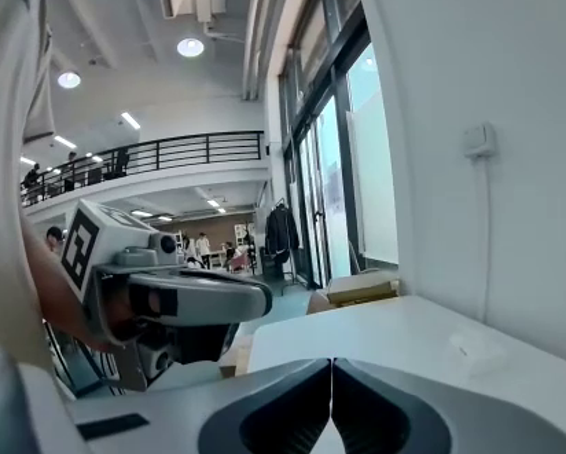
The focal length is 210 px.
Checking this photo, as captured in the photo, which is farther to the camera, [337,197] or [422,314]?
[337,197]

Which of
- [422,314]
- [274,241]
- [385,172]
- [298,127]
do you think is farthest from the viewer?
[274,241]

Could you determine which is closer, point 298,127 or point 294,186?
point 298,127

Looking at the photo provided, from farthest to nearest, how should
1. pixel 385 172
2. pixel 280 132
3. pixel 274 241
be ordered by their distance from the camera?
pixel 280 132 → pixel 274 241 → pixel 385 172

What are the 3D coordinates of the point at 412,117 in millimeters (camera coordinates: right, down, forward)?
(454, -431, 640)

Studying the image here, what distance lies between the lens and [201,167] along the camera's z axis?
5.119 metres

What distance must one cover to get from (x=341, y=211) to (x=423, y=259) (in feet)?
4.836

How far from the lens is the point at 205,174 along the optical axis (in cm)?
513.6

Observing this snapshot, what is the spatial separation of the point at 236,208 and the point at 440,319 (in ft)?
18.135

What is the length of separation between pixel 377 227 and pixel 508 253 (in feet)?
3.990

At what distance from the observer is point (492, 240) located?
0.369 meters

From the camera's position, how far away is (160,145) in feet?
16.591

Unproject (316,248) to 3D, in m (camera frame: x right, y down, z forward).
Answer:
(0.456, 0.290, 2.810)

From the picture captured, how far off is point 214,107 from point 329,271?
498.5 centimetres

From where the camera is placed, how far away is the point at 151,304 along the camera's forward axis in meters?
0.139

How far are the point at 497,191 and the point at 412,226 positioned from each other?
0.338 m

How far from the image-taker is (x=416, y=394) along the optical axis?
46mm

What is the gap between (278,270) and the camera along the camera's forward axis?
14.375 feet

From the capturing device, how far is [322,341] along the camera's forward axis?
1.577 ft

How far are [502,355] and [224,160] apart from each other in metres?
5.690

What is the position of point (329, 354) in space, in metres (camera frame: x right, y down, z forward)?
(0.096, 0.296, 0.415)

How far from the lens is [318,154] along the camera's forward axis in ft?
8.419

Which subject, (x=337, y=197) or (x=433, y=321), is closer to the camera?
(x=433, y=321)
